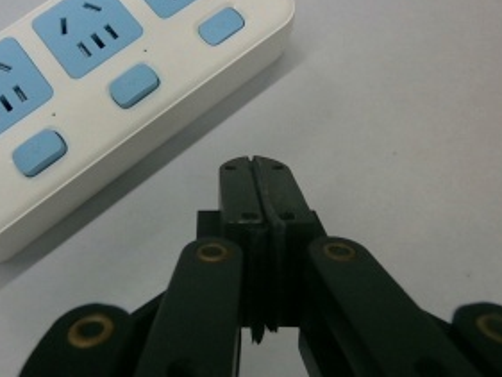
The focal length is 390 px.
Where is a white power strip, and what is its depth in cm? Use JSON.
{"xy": [15, 131], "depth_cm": 14.2}
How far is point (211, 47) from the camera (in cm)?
15.2
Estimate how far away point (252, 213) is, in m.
0.09
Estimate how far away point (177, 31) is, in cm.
15.3
